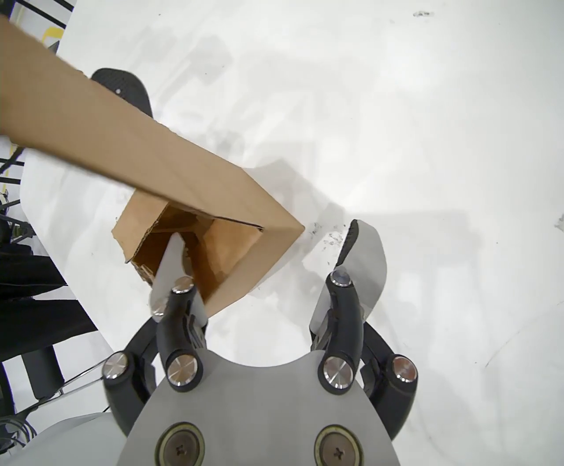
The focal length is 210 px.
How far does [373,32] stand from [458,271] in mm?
174

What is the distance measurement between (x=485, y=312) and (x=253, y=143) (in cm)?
20.2

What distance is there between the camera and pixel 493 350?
0.382 feet

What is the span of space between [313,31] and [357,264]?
0.19m

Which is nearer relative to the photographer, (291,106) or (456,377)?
(456,377)

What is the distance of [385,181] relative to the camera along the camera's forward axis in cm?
14.2

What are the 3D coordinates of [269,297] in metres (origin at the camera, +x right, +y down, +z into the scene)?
(-0.003, 0.058, 0.179)

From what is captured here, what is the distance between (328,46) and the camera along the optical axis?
0.16 meters

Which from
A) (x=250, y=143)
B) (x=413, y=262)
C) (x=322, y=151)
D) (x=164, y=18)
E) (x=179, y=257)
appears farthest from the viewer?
(x=164, y=18)

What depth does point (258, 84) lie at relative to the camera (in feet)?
0.60

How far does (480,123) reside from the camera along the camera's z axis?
4.69 inches

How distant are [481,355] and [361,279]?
11.6 centimetres

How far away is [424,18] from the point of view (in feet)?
0.42

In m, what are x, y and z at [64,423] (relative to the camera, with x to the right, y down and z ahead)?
(-0.328, 0.308, 0.301)

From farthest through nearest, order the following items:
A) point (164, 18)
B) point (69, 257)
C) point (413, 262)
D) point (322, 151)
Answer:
point (69, 257)
point (164, 18)
point (322, 151)
point (413, 262)

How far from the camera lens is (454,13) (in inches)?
4.78

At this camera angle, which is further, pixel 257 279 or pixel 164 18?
pixel 164 18

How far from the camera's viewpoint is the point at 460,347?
124 mm

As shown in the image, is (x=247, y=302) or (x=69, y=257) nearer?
(x=247, y=302)

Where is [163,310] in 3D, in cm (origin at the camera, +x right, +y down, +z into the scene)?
(-4.2, 3.1, 8.1)

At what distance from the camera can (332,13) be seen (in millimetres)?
155

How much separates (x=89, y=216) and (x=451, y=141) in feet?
1.33

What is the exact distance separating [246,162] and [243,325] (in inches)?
5.64
